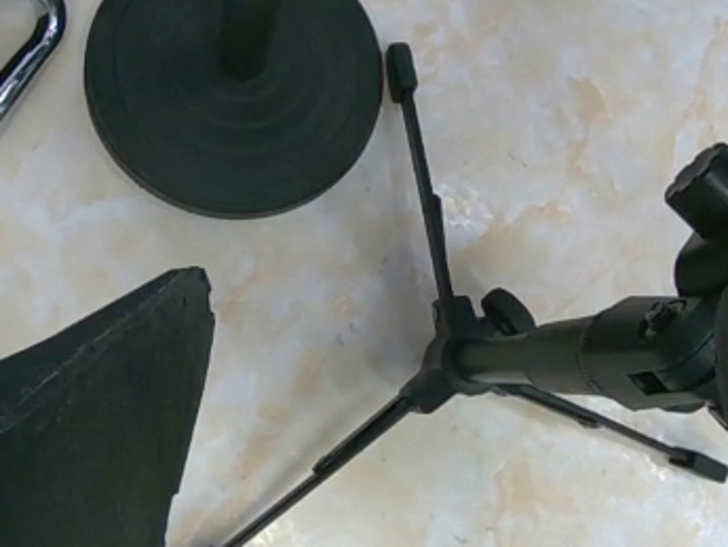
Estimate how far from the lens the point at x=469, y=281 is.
roughly 35.9 cm
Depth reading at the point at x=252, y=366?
roughly 34.2 cm
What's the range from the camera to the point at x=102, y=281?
roughly 33.5 cm
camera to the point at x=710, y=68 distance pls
roughly 38.8 cm
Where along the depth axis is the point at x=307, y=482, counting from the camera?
roughly 33.7 cm
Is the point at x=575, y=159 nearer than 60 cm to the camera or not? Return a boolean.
true
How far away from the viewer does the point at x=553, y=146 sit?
roughly 37.1 cm
